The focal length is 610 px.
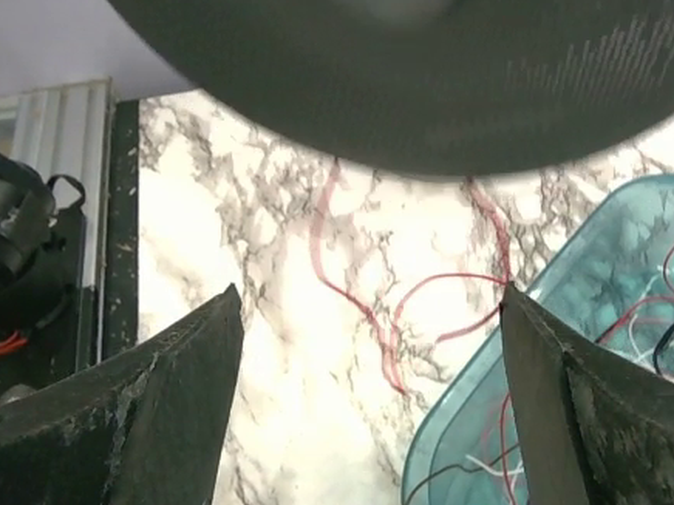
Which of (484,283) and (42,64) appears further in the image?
(42,64)

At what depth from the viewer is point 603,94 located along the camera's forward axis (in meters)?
0.17

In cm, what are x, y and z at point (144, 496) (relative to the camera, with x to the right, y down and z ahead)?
(-2.9, 3.7, 9.5)

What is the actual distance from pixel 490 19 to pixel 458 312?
35.9cm

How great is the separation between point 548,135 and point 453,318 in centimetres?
31.2

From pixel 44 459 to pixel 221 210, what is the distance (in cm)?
51.4

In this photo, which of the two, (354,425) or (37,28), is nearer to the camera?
(354,425)

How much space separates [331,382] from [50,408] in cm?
38.5

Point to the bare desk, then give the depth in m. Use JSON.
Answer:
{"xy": [285, 243], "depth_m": 0.546}

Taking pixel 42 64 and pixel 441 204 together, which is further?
pixel 42 64

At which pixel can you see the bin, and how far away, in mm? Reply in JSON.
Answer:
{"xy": [476, 474], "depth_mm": 398}

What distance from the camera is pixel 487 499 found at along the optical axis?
0.40 metres

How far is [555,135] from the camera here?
0.19m

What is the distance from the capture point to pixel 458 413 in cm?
35.7

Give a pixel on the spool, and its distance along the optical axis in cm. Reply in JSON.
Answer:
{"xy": [515, 27], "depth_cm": 15.2}

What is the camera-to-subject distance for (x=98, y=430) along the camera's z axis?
81 mm

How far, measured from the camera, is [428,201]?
0.56 metres

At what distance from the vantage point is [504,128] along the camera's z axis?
190 mm

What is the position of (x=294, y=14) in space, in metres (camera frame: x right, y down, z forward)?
(-0.011, -0.064, 0.163)

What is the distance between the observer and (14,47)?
2.139 ft
